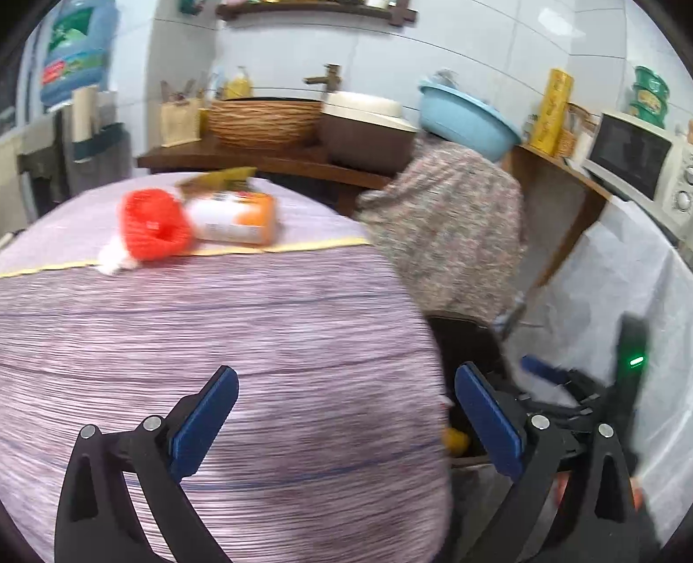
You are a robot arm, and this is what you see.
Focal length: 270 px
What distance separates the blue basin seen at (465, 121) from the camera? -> Somewhere near 57.1 cm.
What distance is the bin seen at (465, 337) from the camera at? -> Approximately 53.6 cm.
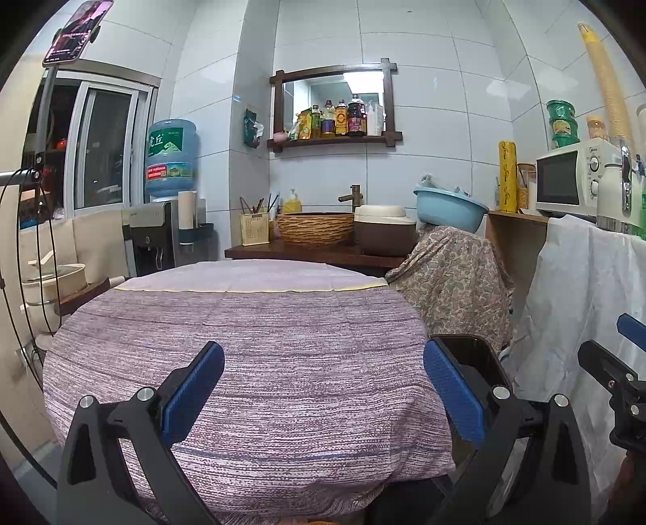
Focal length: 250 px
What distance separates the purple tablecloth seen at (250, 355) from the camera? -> Somewhere near 31.9 cm.
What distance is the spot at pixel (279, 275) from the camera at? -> Approximately 66.5 cm.
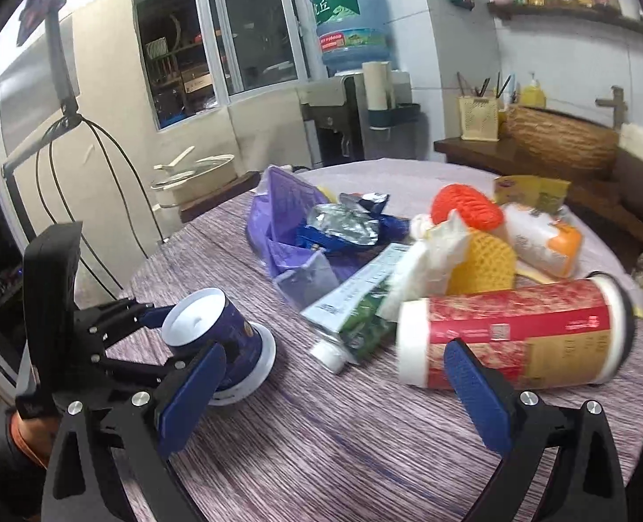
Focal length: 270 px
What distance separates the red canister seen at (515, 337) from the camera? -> Somewhere near 12.8 cm.
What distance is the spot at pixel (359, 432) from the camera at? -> Approximately 16.5 cm.
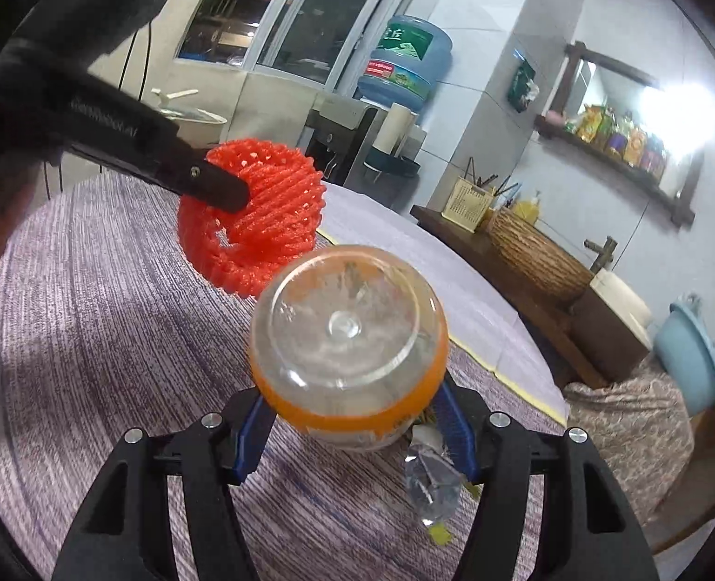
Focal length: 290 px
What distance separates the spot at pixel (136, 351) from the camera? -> Somewhere near 15.3 cm.
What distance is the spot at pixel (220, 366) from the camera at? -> Approximately 18.0 cm.
